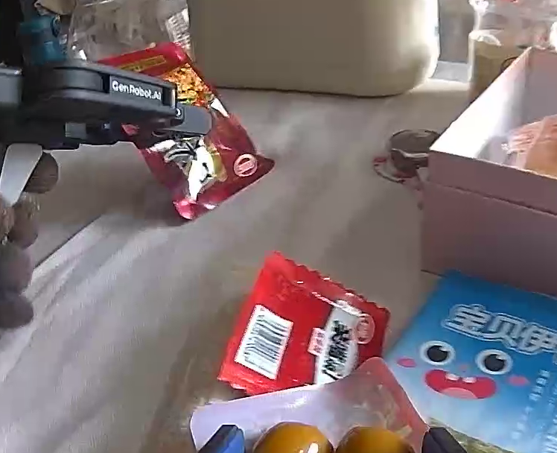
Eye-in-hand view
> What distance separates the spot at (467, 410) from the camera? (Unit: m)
Maybe 0.178 m.
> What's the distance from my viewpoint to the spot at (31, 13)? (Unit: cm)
Depth: 197.8 cm.
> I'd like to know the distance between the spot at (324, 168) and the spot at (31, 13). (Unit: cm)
208.2 cm
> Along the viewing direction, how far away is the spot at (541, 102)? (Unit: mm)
Around 365 mm.
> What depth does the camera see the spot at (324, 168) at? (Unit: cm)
Its depth is about 37.7 cm.
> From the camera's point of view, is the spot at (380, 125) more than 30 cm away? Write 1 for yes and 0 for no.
1
